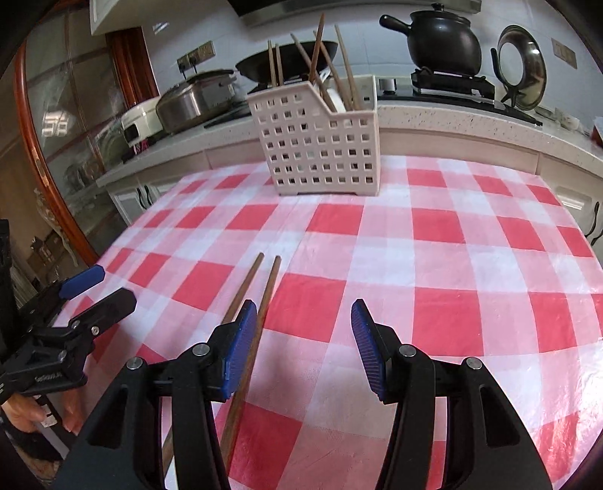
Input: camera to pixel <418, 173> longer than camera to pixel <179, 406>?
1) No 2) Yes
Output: 2
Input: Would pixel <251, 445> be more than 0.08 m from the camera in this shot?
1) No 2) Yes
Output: 2
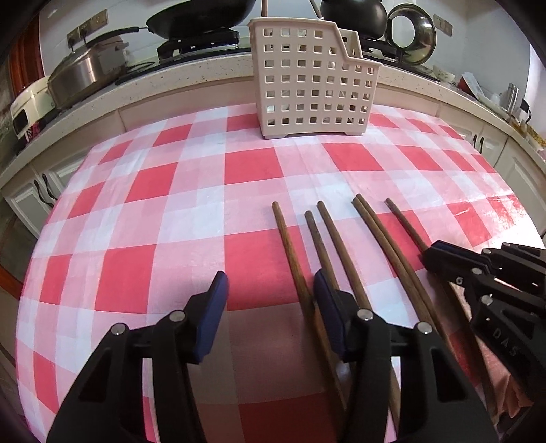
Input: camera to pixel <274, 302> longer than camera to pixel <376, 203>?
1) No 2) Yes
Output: 1
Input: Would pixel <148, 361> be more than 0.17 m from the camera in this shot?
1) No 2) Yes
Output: 1
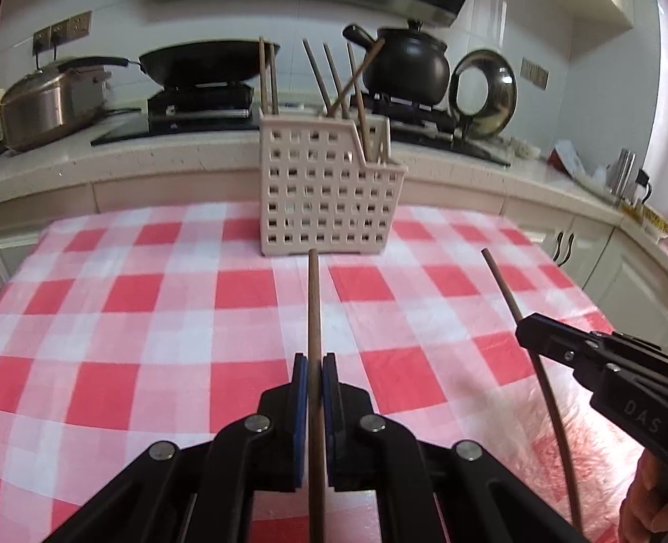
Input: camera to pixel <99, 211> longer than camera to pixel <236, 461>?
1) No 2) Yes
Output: 2
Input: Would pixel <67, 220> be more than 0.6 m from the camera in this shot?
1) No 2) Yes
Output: 1
